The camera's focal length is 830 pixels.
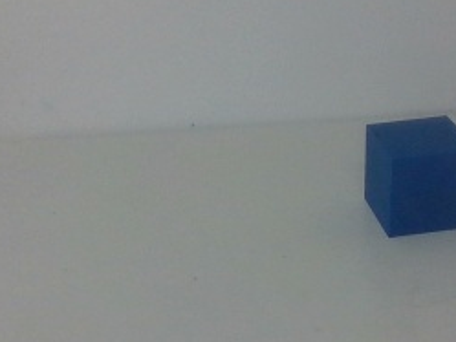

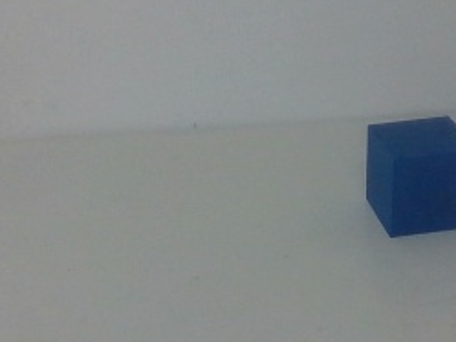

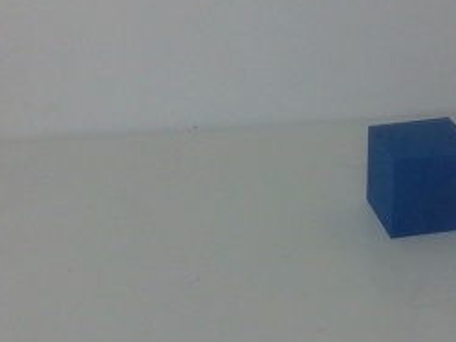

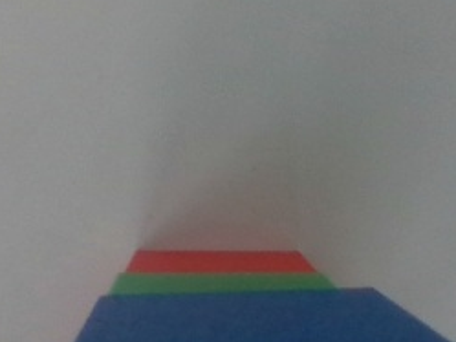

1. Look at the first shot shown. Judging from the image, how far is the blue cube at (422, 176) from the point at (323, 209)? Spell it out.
Seventy-one millimetres.
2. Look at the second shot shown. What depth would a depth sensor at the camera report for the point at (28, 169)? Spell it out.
Five hundred ninety-eight millimetres.
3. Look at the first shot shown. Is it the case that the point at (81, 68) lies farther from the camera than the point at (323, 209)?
Yes.
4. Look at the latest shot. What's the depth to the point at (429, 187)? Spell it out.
Two hundred fifty-three millimetres.
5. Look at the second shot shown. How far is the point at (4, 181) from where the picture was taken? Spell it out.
Five hundred seventy-nine millimetres.
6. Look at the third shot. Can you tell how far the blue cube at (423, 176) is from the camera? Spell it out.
Four hundred sixty-four millimetres.
